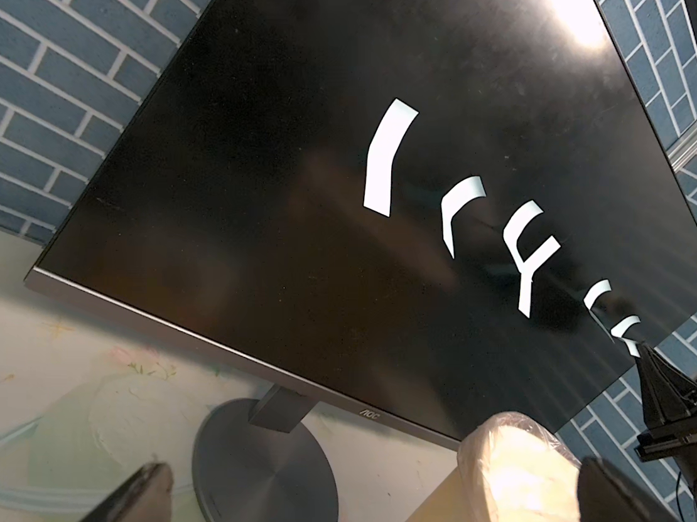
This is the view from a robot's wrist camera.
sideways offset of the black monitor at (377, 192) from fingertips: 0.002 m to the right
the black monitor offset from fingertips along pointing direction: 0.215 m
